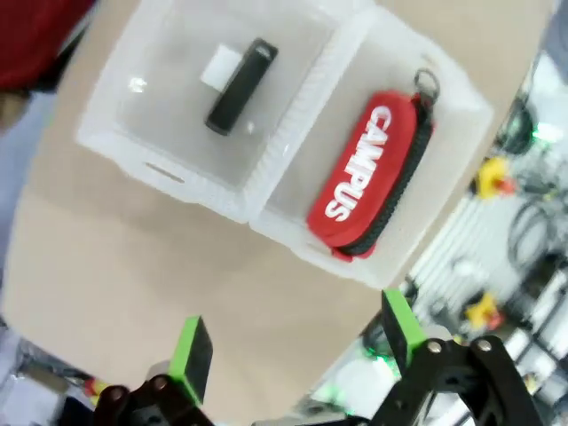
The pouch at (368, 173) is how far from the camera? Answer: I'd say 38.2 cm.
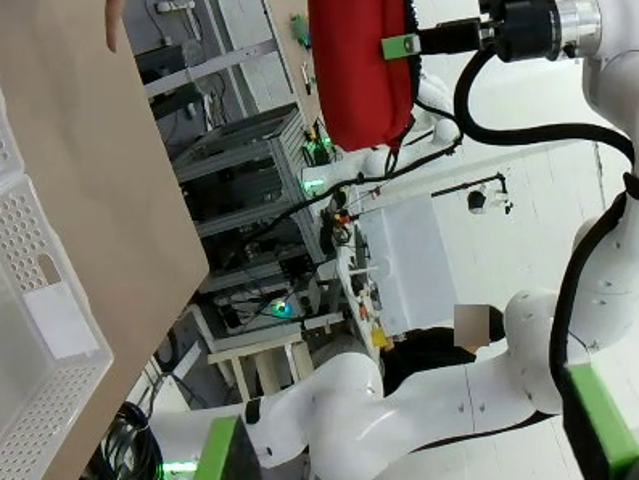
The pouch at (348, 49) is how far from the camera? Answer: I'd say 55.1 cm.
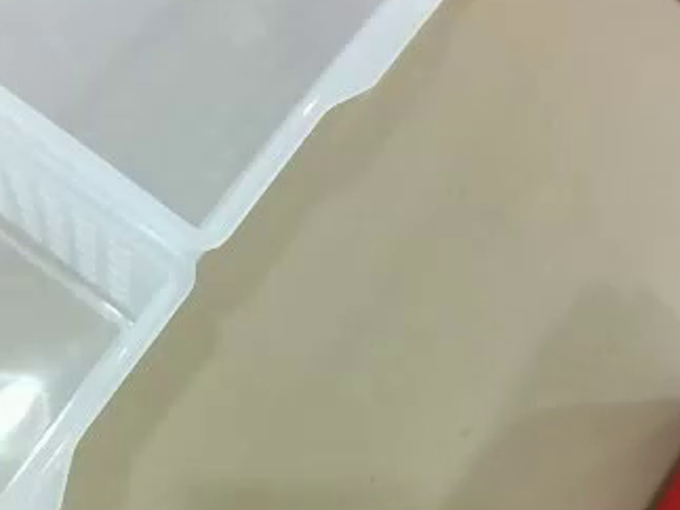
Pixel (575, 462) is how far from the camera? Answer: I'd say 28.1 cm.
